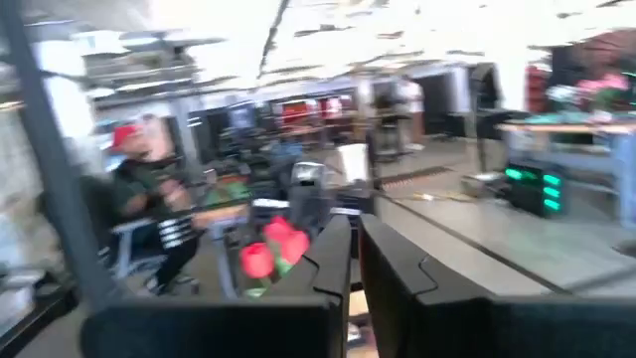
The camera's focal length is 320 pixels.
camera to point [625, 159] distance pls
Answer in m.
2.506 m
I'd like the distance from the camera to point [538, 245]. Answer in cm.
254.0 cm
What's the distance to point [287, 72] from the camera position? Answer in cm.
527.7 cm
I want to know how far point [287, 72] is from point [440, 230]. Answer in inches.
139.2 in
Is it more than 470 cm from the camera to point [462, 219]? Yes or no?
no
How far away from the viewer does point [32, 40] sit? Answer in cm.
50.3 cm
